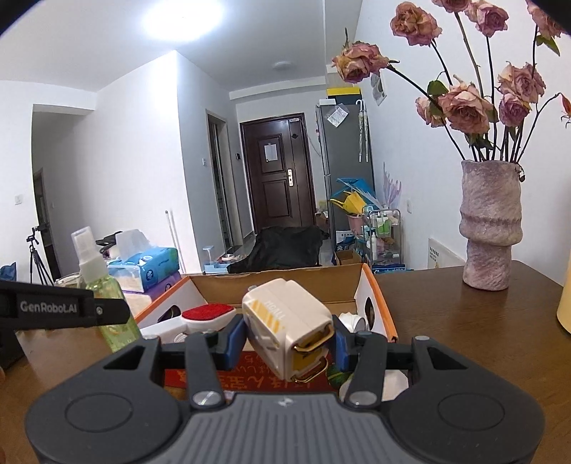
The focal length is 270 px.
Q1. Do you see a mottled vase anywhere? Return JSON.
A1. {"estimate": true}

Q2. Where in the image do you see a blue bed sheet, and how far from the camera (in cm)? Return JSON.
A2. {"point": null, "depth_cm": null}

